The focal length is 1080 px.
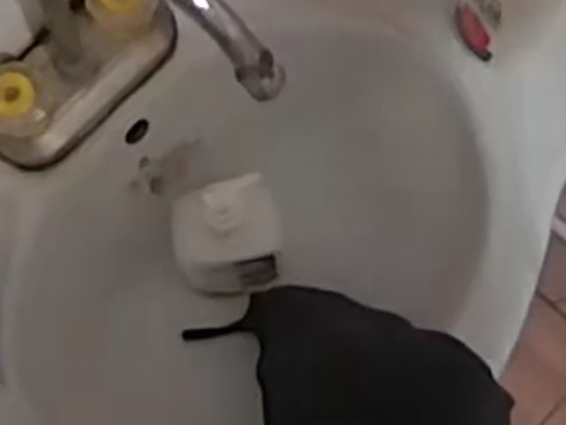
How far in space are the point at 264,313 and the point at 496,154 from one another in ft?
0.783

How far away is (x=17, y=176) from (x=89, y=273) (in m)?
0.099

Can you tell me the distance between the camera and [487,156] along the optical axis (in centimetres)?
83.4

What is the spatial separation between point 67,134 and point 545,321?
110.7 cm

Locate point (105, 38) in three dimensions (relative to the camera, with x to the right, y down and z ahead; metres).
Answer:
(-0.127, -0.124, 0.773)

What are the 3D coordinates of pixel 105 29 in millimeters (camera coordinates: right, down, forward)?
(-126, -130, 770)

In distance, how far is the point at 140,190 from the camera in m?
0.873

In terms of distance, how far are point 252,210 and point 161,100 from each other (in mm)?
117

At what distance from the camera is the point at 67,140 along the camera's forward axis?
2.622ft

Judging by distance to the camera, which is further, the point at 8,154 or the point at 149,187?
the point at 149,187

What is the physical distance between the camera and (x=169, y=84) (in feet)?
2.842

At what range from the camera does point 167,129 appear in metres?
0.883

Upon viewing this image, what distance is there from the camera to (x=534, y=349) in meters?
1.745

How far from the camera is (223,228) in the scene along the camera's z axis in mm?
813

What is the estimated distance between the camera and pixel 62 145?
0.799m

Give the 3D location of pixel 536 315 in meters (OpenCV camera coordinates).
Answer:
(0.401, 0.164, 1.737)

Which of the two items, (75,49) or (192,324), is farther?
(192,324)

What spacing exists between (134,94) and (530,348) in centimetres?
108.1

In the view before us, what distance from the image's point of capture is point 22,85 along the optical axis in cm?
73.3

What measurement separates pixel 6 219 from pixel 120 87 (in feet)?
0.426

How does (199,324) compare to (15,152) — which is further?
(199,324)
